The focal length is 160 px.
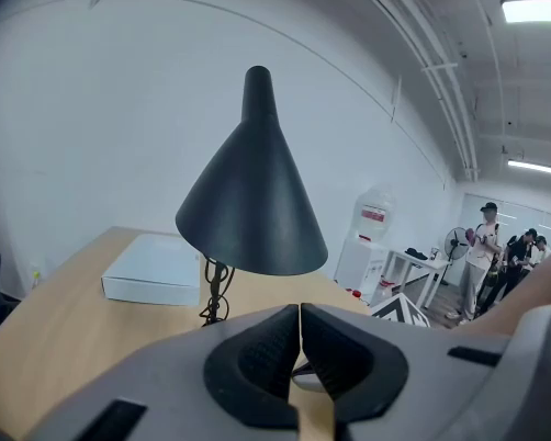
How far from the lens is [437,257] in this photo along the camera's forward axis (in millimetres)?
1441

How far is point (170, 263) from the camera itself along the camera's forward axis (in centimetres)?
44.5

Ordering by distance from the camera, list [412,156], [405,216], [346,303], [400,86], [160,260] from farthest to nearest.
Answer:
[405,216] → [412,156] → [400,86] → [346,303] → [160,260]

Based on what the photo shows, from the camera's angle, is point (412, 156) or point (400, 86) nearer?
point (400, 86)

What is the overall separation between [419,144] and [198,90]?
8.167ft

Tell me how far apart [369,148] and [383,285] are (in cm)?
127.9

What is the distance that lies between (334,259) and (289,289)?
930 millimetres

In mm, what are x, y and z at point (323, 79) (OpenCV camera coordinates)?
(308, -993, 914)

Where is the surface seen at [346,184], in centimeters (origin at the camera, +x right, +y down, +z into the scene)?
(55.6, -28.5, 121.5)

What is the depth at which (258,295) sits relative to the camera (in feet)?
1.624

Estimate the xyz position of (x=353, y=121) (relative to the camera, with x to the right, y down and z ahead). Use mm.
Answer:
(604, -794, 1098)

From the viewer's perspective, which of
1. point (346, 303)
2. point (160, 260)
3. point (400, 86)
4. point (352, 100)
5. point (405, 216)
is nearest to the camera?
point (160, 260)

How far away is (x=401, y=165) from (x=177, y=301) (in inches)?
84.34

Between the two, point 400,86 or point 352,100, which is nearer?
point 352,100

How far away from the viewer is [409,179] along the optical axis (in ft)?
5.309

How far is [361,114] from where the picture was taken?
1.110 meters

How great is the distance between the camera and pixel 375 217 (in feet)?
3.816

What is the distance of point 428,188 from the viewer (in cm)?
194.2

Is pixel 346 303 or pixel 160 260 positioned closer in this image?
pixel 160 260

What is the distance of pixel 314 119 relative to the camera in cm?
97.3

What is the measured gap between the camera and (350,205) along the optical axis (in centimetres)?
128.9

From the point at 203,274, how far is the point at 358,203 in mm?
1261

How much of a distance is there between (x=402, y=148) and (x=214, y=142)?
6.121 ft
